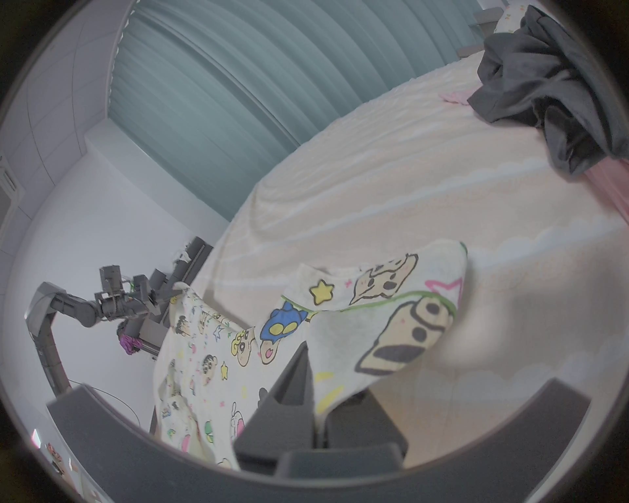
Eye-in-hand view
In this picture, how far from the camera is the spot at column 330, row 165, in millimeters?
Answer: 358mm
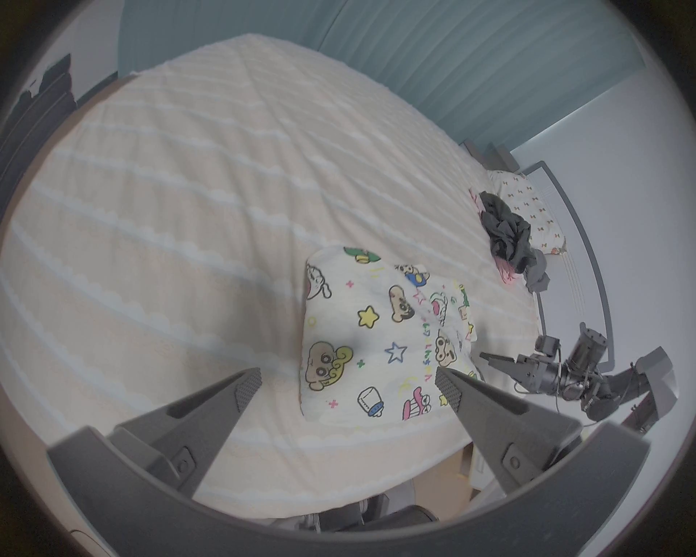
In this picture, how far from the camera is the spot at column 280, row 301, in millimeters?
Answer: 189mm
